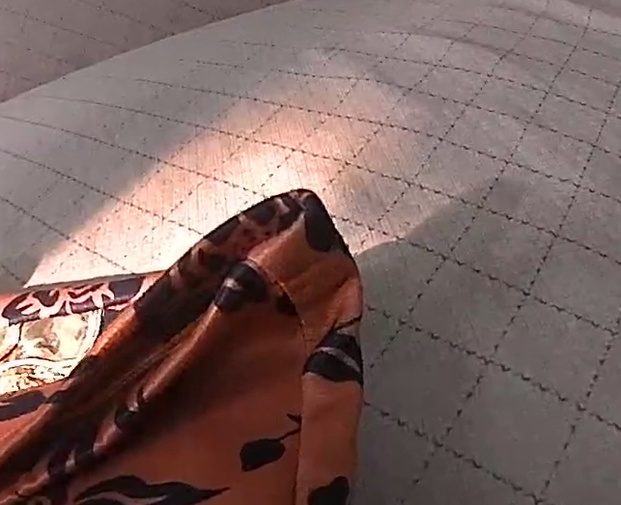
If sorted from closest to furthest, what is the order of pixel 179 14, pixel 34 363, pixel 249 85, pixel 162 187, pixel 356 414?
pixel 356 414
pixel 34 363
pixel 162 187
pixel 249 85
pixel 179 14

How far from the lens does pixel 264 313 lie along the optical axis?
0.163 metres

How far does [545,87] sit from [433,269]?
156mm

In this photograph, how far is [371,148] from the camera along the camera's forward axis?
29.2 centimetres

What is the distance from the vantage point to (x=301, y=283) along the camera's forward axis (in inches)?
6.52

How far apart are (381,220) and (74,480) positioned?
0.159 meters

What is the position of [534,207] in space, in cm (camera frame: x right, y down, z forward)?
(9.4, -2.3, 23.9)

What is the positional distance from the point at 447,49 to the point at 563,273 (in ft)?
0.655

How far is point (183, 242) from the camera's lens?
0.270m

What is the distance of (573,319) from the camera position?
0.194m

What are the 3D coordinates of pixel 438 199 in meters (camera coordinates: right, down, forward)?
(0.055, -0.024, 0.253)

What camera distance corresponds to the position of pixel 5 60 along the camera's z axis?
1.768ft

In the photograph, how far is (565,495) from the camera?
149 mm

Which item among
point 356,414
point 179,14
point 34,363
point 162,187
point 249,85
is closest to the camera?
point 356,414

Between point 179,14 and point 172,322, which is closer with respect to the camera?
point 172,322

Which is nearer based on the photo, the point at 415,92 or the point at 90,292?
the point at 90,292

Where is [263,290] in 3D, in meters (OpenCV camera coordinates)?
(-0.013, 0.010, 0.162)

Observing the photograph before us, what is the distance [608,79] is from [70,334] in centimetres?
31.1

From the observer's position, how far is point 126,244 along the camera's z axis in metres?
0.281

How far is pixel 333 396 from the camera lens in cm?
14.9

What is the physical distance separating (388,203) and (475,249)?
4.7 centimetres

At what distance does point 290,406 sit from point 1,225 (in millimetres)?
265

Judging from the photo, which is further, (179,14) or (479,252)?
(179,14)
